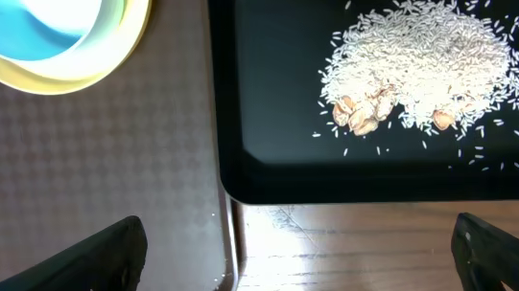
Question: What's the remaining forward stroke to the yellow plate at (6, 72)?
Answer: ~192 millimetres

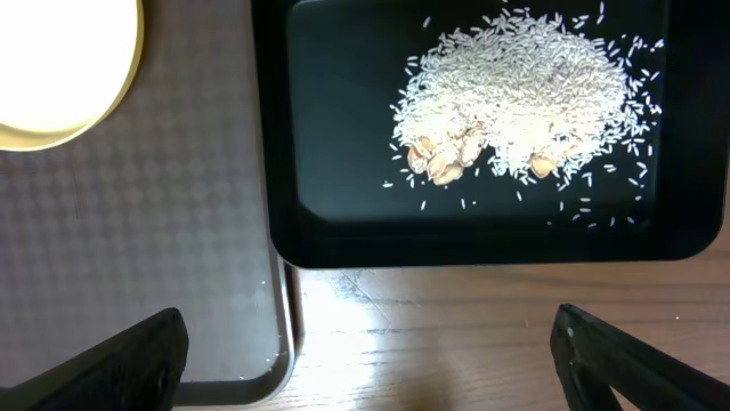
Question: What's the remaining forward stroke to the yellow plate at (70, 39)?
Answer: ~213 millimetres

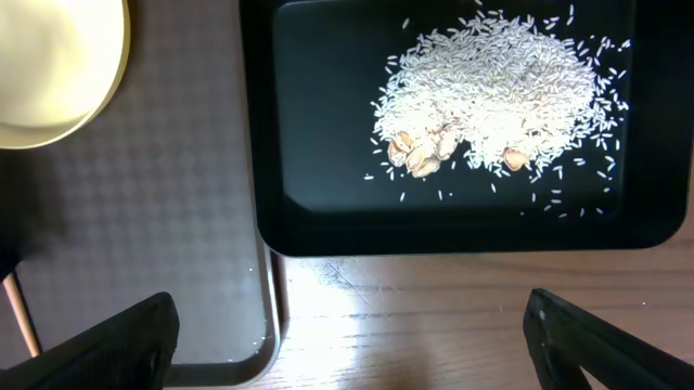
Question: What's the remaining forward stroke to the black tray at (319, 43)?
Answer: ~202 millimetres

